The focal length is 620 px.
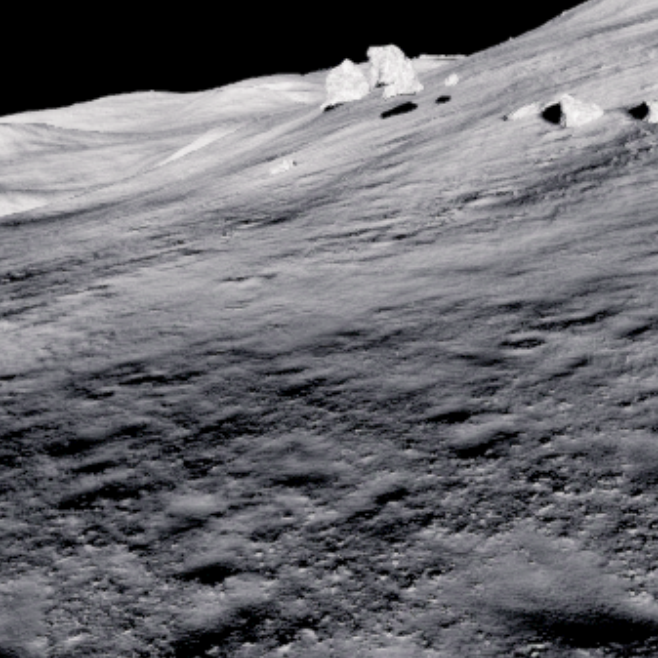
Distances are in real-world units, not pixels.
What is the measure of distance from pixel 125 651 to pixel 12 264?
3770 cm

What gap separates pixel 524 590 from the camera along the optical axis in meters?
5.83

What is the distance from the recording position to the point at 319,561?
269 inches

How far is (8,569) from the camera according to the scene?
7.86m

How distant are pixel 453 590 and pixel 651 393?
4.39 m

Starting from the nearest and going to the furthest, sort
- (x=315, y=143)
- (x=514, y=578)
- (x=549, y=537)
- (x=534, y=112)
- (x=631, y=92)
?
(x=514, y=578), (x=549, y=537), (x=631, y=92), (x=534, y=112), (x=315, y=143)

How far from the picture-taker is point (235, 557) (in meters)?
7.19

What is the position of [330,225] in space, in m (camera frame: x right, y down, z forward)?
(0.04, -4.41, 26.33)

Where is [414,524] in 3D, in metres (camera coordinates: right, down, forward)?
(0.95, 2.18, 7.08)

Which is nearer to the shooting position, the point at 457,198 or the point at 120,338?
the point at 120,338

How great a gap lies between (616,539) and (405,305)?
894 cm

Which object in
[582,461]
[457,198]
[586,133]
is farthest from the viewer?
[586,133]

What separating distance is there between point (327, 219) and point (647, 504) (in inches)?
880

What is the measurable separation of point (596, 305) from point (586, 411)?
395 centimetres

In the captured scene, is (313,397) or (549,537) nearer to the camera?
(549,537)

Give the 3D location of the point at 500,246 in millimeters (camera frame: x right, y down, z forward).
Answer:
(4659, -2267, 17211)

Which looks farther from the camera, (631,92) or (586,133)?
(631,92)

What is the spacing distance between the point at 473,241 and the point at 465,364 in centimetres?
851

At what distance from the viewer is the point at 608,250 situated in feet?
47.7

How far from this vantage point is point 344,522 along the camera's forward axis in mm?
7403

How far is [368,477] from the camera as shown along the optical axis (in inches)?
323

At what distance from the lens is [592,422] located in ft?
27.0

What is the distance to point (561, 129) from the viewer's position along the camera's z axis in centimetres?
2878
